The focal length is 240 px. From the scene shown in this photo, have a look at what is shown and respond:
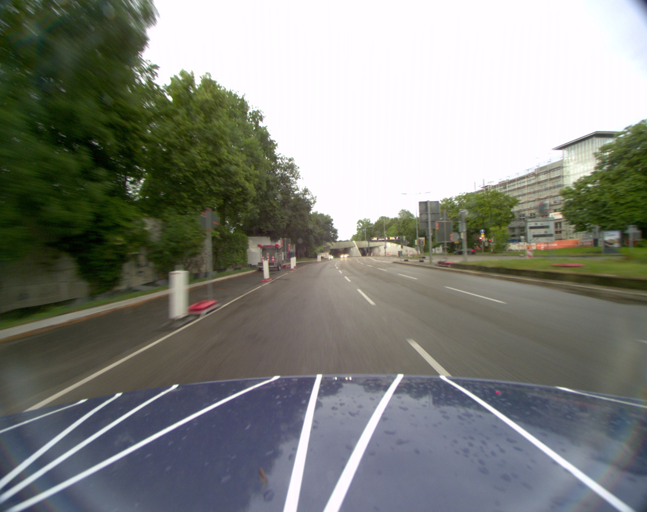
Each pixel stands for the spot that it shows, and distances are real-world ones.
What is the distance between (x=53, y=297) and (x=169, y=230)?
5543mm

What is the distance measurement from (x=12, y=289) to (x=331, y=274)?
16760 mm

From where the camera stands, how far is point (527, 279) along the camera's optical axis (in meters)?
10.8

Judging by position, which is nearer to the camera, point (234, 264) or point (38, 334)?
point (38, 334)

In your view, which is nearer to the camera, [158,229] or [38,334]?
[38,334]

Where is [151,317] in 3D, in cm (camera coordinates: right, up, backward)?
(-504, -179, -695)

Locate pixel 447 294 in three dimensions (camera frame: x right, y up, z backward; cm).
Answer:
(484, -148, -943)

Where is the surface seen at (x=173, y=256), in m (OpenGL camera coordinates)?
(-8.04, -0.03, -12.72)

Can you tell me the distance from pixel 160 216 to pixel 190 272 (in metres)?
4.29

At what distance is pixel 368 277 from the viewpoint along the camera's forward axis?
54.5 feet

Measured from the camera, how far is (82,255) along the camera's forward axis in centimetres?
1040

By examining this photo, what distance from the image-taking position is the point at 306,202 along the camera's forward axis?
3888 centimetres

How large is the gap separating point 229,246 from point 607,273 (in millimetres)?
25920

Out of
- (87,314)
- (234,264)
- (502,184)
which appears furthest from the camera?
(502,184)

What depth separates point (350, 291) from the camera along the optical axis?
36.1ft

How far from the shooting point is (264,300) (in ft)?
29.2

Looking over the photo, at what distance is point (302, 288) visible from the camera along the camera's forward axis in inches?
469

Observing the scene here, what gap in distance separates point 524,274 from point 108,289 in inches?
751

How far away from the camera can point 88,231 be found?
1002cm

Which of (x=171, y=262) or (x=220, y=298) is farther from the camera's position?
(x=171, y=262)

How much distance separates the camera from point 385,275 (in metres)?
17.1

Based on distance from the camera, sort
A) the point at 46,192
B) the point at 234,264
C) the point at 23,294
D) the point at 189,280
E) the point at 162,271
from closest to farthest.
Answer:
the point at 46,192 < the point at 23,294 < the point at 162,271 < the point at 189,280 < the point at 234,264

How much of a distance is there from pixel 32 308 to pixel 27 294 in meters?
0.56
